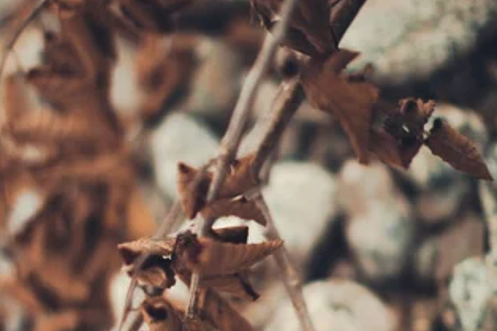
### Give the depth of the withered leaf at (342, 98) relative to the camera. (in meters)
0.302 m

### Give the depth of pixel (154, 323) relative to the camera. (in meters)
0.320 m

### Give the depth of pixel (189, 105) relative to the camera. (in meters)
0.502 m

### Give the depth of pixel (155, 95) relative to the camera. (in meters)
0.501 m

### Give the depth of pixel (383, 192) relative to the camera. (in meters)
0.456 m

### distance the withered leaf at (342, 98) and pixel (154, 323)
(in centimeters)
9.3 cm

